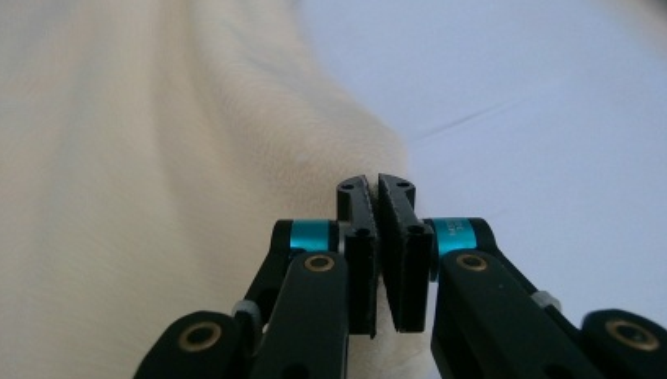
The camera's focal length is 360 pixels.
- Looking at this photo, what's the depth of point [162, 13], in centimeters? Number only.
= 25
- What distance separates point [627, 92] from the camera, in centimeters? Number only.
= 25
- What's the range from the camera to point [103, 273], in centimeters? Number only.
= 17
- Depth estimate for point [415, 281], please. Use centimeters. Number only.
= 8
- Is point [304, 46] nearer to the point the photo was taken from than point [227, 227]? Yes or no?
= no
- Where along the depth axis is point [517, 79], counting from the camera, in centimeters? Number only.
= 24
